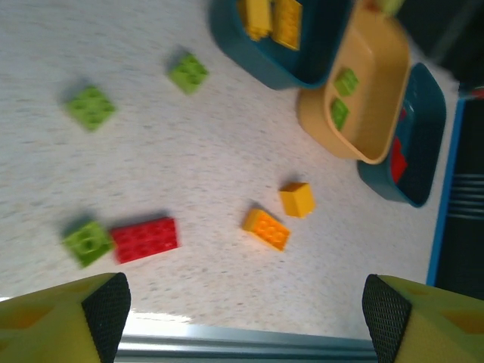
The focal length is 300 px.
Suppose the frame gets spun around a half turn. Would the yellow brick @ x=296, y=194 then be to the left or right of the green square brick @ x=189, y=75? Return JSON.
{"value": "left"}
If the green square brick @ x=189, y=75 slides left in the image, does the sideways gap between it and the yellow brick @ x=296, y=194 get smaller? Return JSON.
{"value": "no"}
